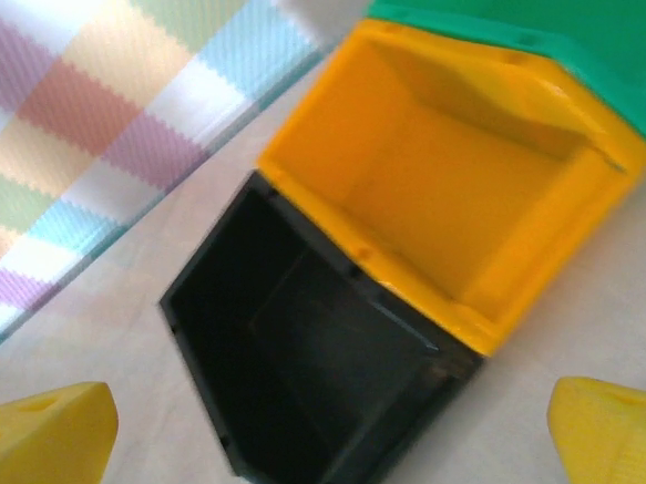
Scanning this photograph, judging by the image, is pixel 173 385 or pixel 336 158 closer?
pixel 336 158

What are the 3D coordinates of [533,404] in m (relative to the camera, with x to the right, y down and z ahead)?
(0.105, 0.081, 0.215)

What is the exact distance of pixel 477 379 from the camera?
0.773ft

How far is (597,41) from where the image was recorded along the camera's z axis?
0.256 metres

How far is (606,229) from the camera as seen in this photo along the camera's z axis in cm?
22.2

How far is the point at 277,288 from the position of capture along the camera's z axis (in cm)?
35.1

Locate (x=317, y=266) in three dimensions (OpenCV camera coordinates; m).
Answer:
(-0.004, 0.019, 0.334)

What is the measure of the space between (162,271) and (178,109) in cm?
17.7

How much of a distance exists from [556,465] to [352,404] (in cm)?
11.7

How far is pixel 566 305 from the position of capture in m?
0.222

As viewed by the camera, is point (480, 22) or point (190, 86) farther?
point (190, 86)

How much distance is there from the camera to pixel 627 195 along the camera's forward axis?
222 mm

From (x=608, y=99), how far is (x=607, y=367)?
122mm

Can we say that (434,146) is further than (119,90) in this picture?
No

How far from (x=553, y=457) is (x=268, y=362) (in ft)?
0.634

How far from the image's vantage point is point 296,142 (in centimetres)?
29.0

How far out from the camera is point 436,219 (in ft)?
0.935
